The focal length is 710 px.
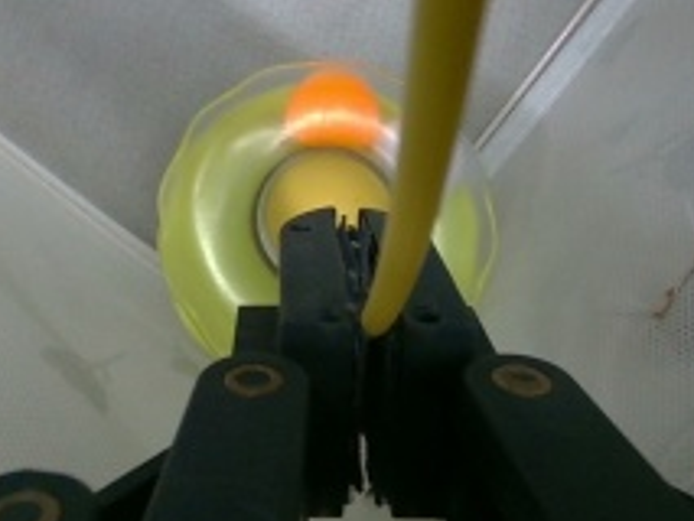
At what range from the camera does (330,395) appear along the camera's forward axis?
84 mm

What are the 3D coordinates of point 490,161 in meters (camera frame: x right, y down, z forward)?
(0.051, -0.036, 0.257)

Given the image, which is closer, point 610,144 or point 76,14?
point 610,144

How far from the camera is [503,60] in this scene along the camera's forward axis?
25.2cm

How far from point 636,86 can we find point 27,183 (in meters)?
0.195

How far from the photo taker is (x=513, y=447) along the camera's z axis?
0.065 metres

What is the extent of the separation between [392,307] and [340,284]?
1.0 cm

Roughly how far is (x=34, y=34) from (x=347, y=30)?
11.1 centimetres

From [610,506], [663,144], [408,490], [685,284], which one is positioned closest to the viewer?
[610,506]

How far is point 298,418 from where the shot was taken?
2.72 inches

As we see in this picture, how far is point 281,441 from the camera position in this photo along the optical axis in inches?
2.59

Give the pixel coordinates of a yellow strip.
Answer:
(451, 30)

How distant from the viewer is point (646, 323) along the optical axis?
0.419 ft

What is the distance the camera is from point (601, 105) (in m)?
0.212

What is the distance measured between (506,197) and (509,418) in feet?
0.573

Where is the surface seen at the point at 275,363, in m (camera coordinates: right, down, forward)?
(-0.008, 0.011, 0.079)

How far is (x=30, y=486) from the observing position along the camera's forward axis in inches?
2.34

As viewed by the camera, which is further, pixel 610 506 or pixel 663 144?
pixel 663 144
